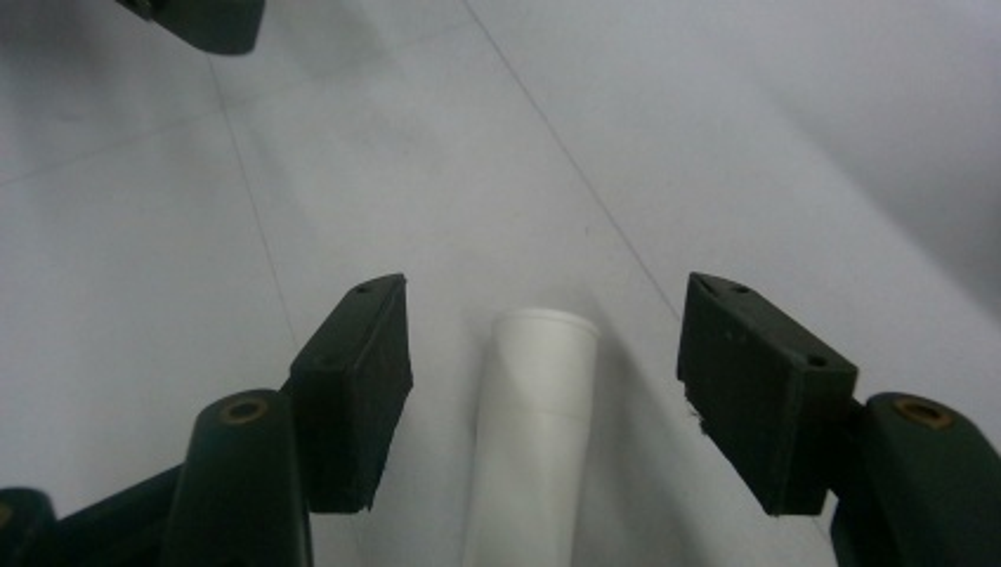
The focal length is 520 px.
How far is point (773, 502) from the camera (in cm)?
7.2
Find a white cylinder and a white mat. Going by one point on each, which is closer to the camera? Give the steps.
White cylinder: at (534, 435), depth ≈ 10.8 cm
White mat: at (733, 152), depth ≈ 15.5 cm
Compare the depths: 10.8 < 15.5
Closer to the camera: white cylinder
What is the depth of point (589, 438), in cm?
11.7
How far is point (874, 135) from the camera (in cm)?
15.6
